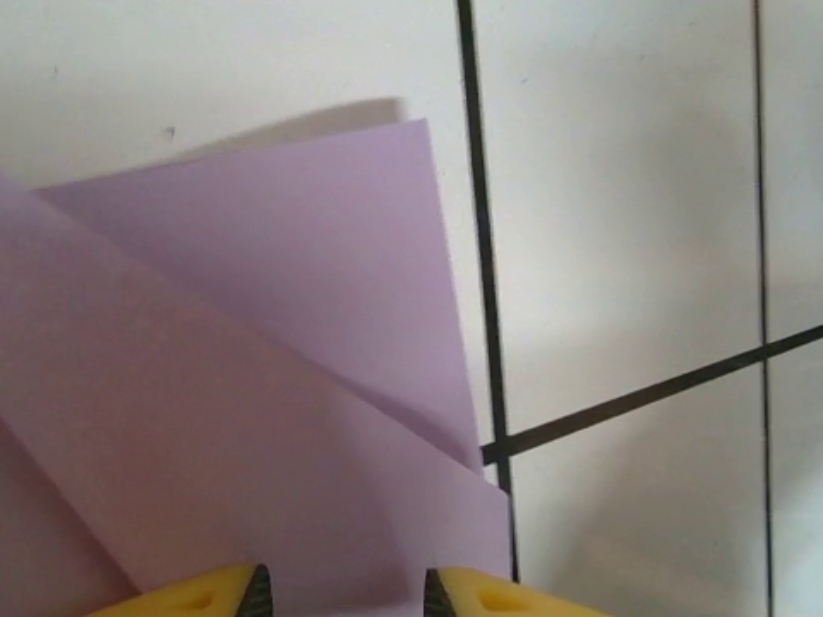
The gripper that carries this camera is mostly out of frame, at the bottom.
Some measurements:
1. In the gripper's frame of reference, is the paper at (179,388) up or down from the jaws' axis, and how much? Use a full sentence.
The gripper's vertical error to the paper at (179,388), expressed in its own frame, is 2.7 cm up.
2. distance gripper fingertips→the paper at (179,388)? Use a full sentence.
The gap from the gripper tips to the paper at (179,388) is around 3.7 cm.
